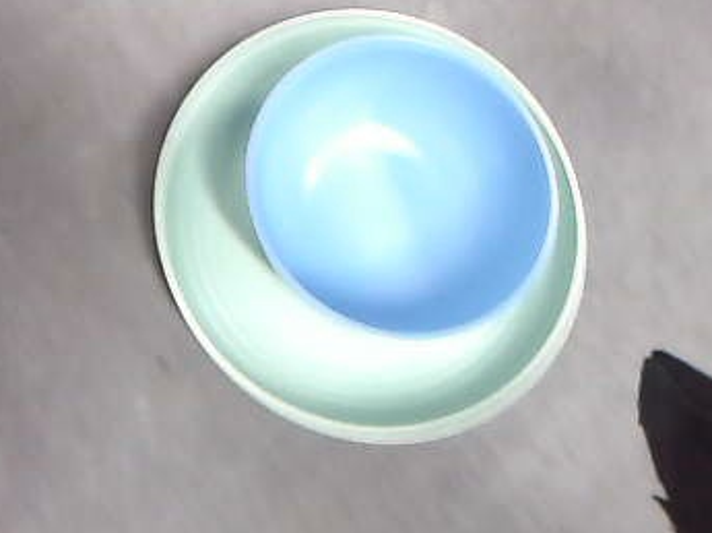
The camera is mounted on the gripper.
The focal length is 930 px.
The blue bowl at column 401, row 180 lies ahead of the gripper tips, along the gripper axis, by 323 millimeters.
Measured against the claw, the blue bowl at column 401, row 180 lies right.
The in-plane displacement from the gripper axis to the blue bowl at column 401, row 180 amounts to 50 millimeters right and 100 millimeters down.
